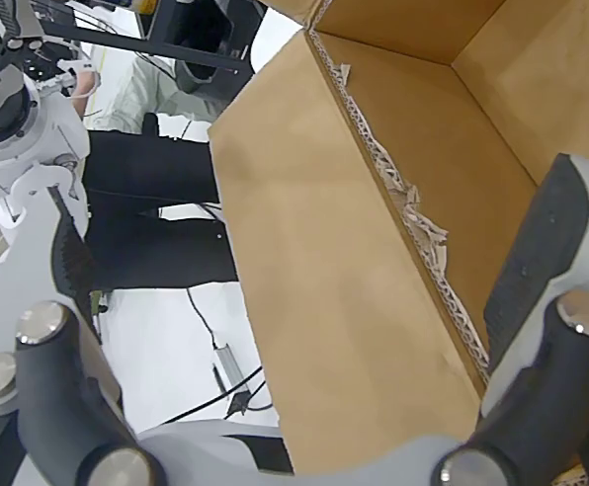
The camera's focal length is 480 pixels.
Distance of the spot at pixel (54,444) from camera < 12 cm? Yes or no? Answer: yes
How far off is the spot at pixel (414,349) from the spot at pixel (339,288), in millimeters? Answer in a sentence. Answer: The estimated distance from the spot at pixel (414,349) to the spot at pixel (339,288) is 53 mm.
